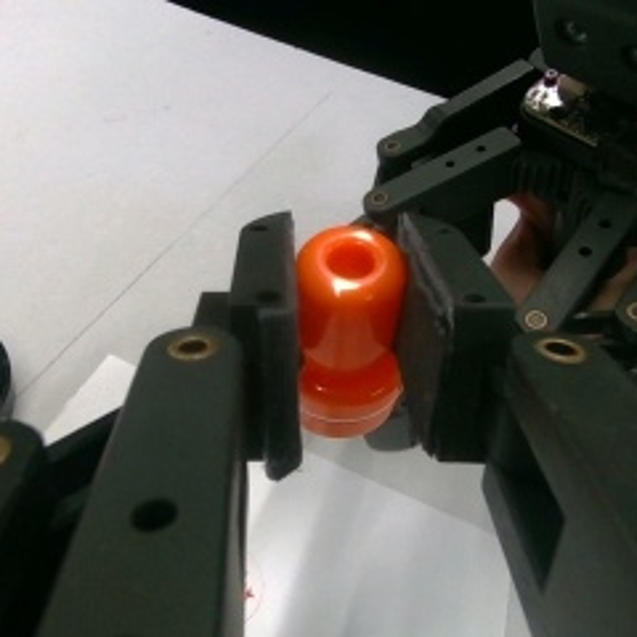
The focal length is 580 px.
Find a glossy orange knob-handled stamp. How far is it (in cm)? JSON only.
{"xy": [349, 258], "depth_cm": 9.9}
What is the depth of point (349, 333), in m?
0.097
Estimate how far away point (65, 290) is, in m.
0.222
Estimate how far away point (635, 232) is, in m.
0.153
